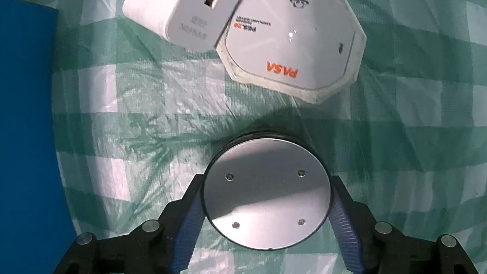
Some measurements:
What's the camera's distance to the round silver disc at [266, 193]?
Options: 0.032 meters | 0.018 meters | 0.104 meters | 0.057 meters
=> 0.104 meters
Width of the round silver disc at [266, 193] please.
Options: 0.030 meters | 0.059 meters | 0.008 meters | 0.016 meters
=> 0.059 meters
